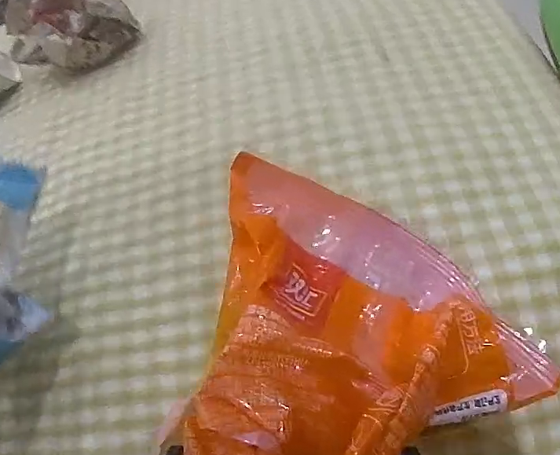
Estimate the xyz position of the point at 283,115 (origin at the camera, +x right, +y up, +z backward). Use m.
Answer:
(0.001, 0.055, -0.231)

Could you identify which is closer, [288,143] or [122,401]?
[122,401]

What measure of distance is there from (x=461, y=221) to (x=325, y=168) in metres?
0.06

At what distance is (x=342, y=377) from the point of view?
0.351ft

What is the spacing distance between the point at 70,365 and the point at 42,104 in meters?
0.20

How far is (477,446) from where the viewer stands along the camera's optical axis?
13.4 cm

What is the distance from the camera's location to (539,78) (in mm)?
214

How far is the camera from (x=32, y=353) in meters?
0.19

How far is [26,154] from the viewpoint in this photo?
0.27m

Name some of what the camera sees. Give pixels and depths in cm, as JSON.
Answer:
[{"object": "orange bag", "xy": [346, 378], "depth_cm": 10.7}]

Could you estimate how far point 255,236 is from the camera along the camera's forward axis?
134 mm

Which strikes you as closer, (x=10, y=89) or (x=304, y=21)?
(x=304, y=21)

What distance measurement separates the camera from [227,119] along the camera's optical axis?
23.8cm

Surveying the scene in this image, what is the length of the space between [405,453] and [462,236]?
0.328ft

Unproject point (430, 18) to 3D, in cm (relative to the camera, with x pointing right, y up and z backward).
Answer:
(8.3, 12.4, -25.2)

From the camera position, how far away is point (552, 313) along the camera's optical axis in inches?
5.98

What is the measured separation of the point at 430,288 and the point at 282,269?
0.04 m
